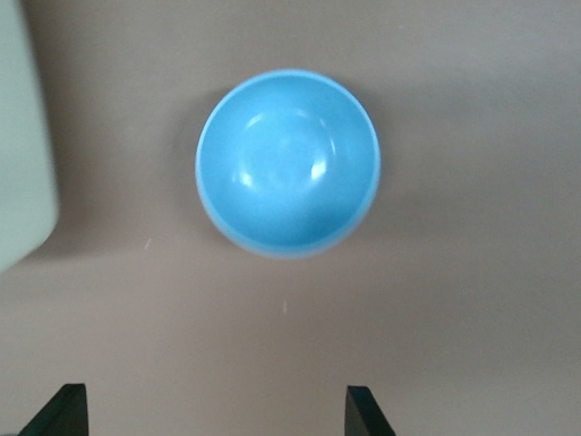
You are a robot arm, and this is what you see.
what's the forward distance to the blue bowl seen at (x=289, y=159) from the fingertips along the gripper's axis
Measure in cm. 20.8 cm more.
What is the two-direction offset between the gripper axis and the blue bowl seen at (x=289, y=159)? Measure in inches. Move 1.9 in right and 4.6 in up.
